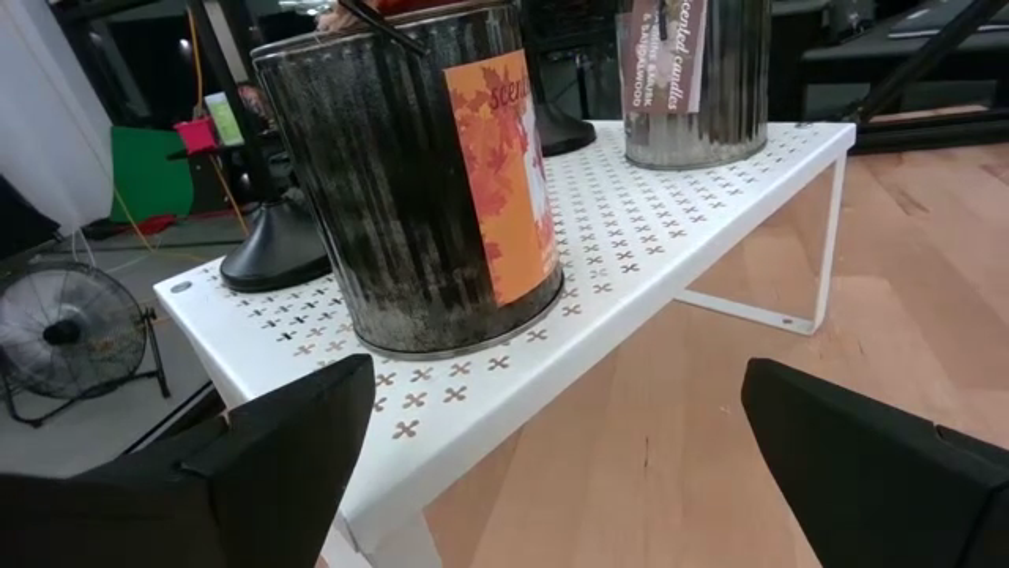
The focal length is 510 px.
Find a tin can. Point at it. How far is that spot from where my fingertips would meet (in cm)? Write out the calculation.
Where the fingertips would meet: at (556, 379), depth ≈ 11.0 cm
Tin can: at (407, 125), depth ≈ 12.1 cm
Forward = object depth - fingertip depth = 12.1 - 11.0 = 1.1 cm
Right of the fingertips ≈ -3.4 cm
Down from the fingertips ≈ -5.8 cm
Distance = √(forward² + right² + down²) = √(1.1² + (-3.4)² + (-5.8)²) = 6.8 cm
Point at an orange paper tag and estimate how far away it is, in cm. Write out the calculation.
Location: (489, 84)
Edge pixels: (483, 60), (534, 288)
Size in pixels = √((534 - 483)² + (288 - 60)²) = 234 px
Actual size ≈ 6.3 cm
Depth = focal length · actual size / size in pixels = 510 · 6.3 / 234 = 13.7 cm
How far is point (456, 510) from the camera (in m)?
0.276
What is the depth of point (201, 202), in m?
2.116
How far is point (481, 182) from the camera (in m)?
0.131
